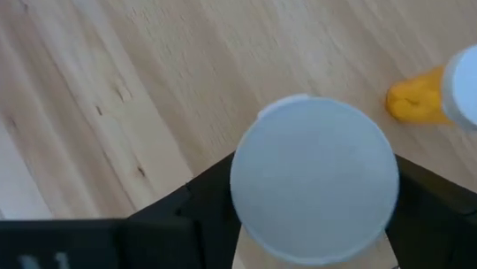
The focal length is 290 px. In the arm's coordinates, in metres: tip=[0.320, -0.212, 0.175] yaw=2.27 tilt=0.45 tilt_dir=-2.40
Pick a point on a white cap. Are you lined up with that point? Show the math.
White cap: at (314, 180)
Where the gripper would land: (310, 159)
Error right in the image ~ -0.002 m
Error up in the image ~ -0.002 m
Image right, in the arm's axes = (cos(yaw), sin(yaw)) = (cos(2.27), sin(2.27)) = (-0.644, 0.765)
Image up, in the arm's axes = (-sin(yaw), cos(yaw)) = (-0.765, -0.644)
Move = error right * image right + error up * image up = -0.002 * (-0.644, 0.765) + (-0.002) * (-0.765, -0.644) = (0.003, 0.000) m
New position = tip + move = (0.320, -0.212) + (0.003, 0.000) = (0.323, -0.212) m
Distance to move = sqrt(0.003**2 + 0.000**2) = 0.003 m
Lined up (within 0.02 m)? 0.003 < 0.02, so yes
